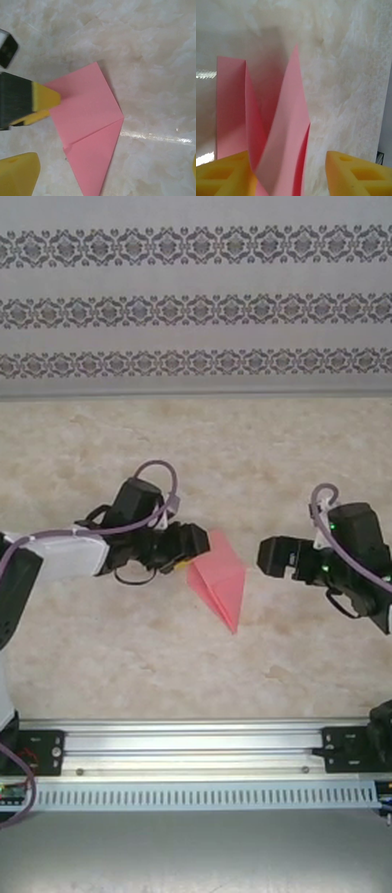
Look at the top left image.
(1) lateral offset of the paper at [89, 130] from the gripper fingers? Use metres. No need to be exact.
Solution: 0.04 m to the left
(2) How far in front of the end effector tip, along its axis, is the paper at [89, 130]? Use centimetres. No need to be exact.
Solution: Approx. 12 cm
